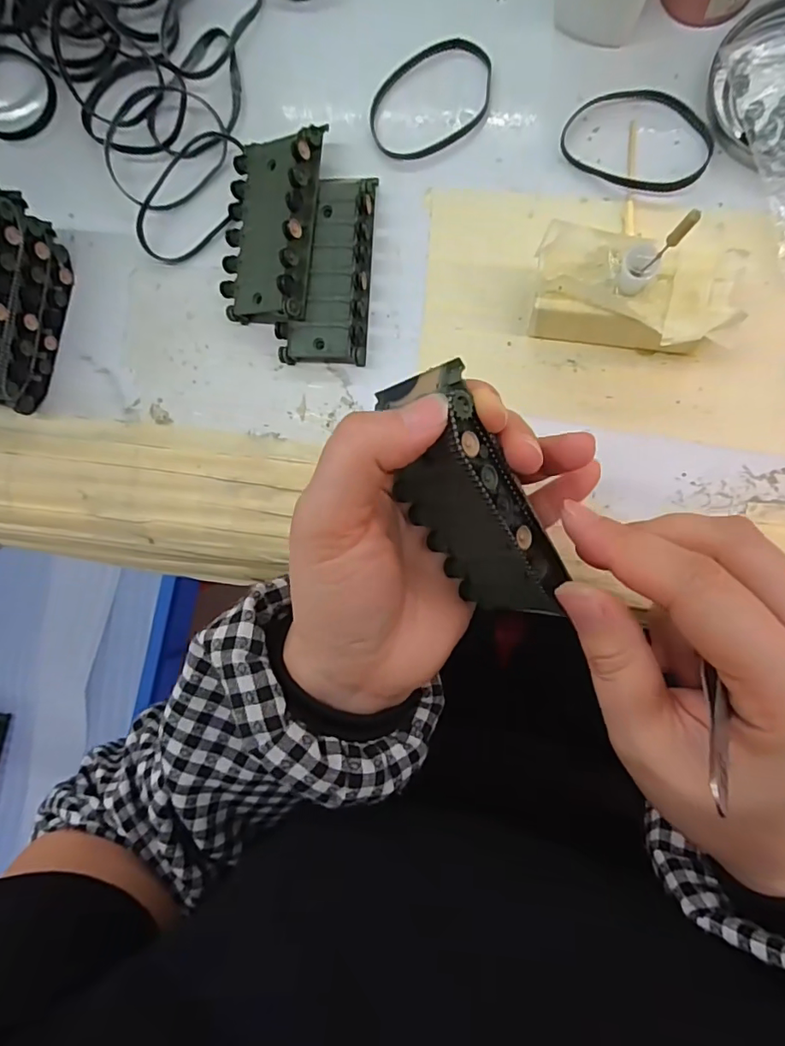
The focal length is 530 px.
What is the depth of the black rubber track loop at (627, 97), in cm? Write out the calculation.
Endpoints: (559, 141), (714, 141)
Real span: about 7.5 cm
Apparent span = 714 - 559 = 155 px
Depth = focal length * real span / apparent span = 530 * 7.5 / 155 = 25.6 cm
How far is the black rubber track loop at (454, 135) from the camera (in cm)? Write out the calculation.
Endpoints: (371, 101), (490, 100)
Real span: about 6.0 cm
Apparent span = sqrt((490 - 371)^2 + (101 - 100)^2) = 119 px
Depth = focal length * real span / apparent span = 530 * 6.0 / 119 = 26.7 cm
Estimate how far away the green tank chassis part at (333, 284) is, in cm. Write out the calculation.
Endpoints: (331, 178), (318, 362)
Real span: about 9.3 cm
Apparent span = sqrt((331 - 318)^2 + (362 - 178)^2) = 184 px
Depth = focal length * real span / apparent span = 530 * 9.3 / 184 = 26.8 cm
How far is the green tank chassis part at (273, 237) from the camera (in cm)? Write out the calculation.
Endpoints: (282, 137), (260, 323)
Real span: about 9.4 cm
Apparent span = sqrt((282 - 260)^2 + (323 - 137)^2) = 187 px
Depth = focal length * real span / apparent span = 530 * 9.4 / 187 = 26.6 cm
